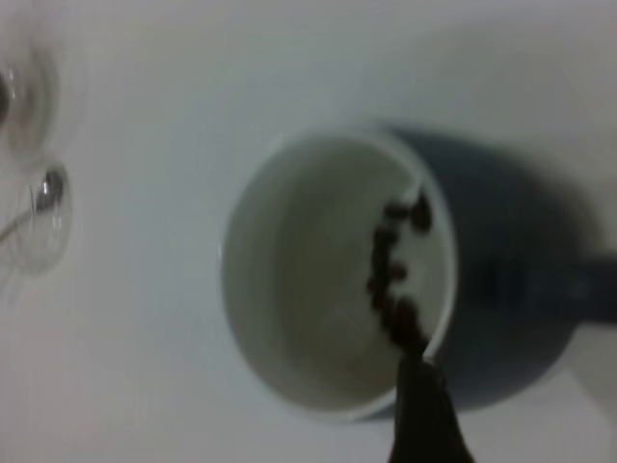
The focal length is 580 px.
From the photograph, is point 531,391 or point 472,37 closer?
point 531,391

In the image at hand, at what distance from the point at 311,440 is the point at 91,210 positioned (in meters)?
0.235

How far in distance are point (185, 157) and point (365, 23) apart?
0.134 m

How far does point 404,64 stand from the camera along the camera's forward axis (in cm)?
25.0

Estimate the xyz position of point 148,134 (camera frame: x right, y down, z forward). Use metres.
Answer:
(-0.097, -0.064, 0.369)

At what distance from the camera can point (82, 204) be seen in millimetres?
417

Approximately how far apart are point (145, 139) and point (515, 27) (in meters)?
0.235

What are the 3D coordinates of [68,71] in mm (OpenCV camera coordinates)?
(-174, -123, 440)

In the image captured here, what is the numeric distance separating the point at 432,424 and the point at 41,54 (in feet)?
1.551

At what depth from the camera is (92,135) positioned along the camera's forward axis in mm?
413

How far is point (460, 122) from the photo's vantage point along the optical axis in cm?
23.1

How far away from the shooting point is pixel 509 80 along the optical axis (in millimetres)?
219

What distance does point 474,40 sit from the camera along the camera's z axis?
23.0 cm

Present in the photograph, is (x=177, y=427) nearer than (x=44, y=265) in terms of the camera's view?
Yes

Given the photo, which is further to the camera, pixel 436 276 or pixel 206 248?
pixel 206 248

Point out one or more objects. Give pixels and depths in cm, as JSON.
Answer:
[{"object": "cup lid", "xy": [34, 217], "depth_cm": 46.0}]

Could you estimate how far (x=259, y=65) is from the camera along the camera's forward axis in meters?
0.308

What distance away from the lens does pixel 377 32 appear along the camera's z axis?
0.855 feet
